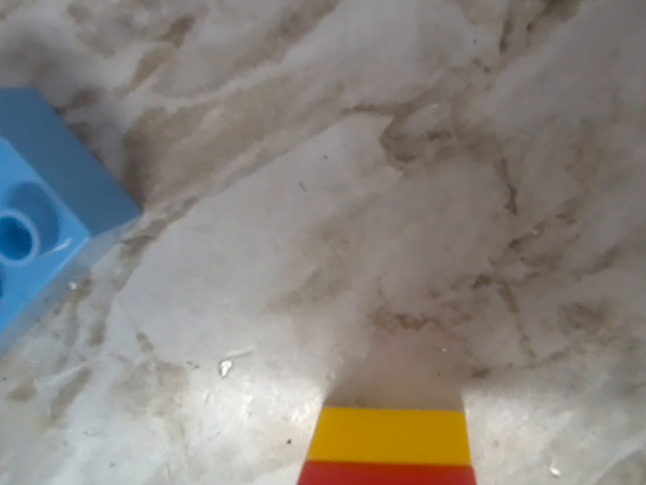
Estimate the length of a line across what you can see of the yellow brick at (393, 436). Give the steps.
Physical span ≈ 3.0 cm
Edges: (314, 434), (467, 439)
Span in pixels = √((467 − 314)² + (439 − 434)²) = 153 px
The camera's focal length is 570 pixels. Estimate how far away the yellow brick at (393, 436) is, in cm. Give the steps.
Depth = focal length × physical span / span in pixels = 570 × 3.0 / 153 = 11.2 cm
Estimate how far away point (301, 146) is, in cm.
11.2
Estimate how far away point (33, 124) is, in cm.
10.5
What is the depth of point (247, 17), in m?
0.107
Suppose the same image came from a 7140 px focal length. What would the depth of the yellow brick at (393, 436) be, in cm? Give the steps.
Depth = focal length × physical span / span in pixels = 7140 × 3.0 / 153 = 140.0 cm
